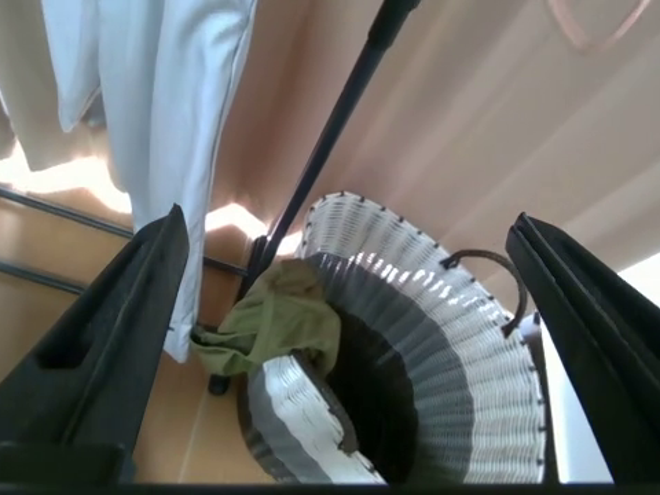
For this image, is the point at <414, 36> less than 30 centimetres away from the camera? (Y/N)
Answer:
N
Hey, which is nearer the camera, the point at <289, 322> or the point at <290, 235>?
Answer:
point at <289, 322>
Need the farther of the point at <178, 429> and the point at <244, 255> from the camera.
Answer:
point at <244, 255>
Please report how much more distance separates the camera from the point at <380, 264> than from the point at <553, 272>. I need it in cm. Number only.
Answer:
60.2
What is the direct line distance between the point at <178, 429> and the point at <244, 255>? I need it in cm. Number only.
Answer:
40.1
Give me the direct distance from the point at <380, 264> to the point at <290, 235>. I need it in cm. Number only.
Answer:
16.7
